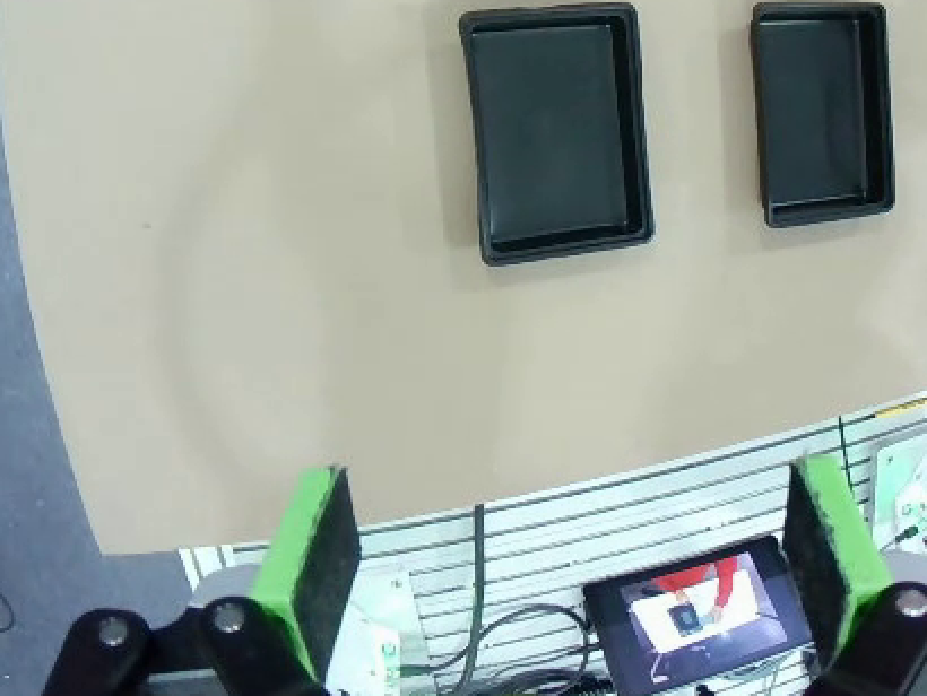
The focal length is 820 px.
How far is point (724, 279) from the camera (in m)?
0.70
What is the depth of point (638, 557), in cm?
88.0
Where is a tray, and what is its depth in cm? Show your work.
Location: (552, 71)
Endpoints: (546, 9), (570, 254)
Apparent span = √((570 − 546)² + (254 − 9)²) = 246 px
Physical span ≈ 18.9 cm
Depth = focal length × physical span ÷ apparent span = 820 × 18.9 ÷ 246 = 63.0 cm
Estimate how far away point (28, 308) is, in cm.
130.9
